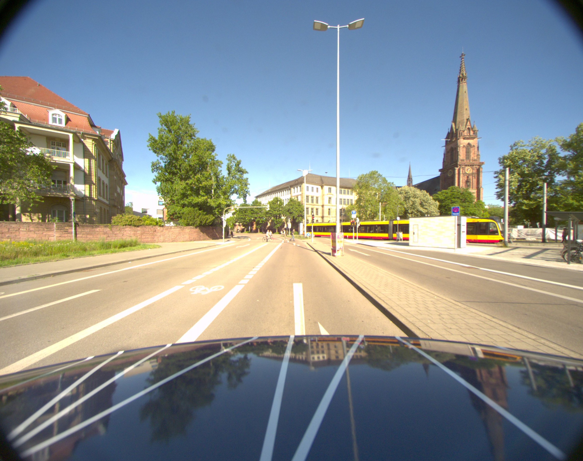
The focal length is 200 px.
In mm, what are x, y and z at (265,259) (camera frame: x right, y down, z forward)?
(-1626, 1600, 12204)

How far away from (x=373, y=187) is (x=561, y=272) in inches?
2306

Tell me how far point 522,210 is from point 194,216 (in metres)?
62.0

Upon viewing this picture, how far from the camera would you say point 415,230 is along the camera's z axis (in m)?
19.6

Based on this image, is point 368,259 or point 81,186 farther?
point 81,186

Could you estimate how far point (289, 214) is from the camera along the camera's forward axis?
67280 mm

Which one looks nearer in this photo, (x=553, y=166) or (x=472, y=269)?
(x=472, y=269)

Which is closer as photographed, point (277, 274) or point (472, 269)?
point (277, 274)

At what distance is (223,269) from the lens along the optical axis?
938 centimetres

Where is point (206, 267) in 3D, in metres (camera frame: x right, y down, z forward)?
(-4.22, 1.69, 9.99)

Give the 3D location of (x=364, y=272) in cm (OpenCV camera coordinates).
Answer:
(253, 141, 721)

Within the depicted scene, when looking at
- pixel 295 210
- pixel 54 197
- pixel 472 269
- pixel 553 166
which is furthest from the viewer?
pixel 295 210

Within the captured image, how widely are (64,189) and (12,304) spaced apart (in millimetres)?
31926

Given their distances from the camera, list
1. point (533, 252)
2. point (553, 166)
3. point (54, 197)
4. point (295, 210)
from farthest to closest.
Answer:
point (295, 210), point (553, 166), point (54, 197), point (533, 252)

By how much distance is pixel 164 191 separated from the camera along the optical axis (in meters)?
34.8

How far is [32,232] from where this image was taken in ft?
60.3

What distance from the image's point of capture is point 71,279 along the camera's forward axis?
7.98 m

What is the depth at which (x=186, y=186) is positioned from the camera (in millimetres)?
30766

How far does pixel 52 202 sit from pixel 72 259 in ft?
86.5

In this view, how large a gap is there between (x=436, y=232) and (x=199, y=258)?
64.1ft

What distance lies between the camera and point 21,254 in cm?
1074

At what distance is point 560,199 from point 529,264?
145ft

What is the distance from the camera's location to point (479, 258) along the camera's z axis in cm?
1217
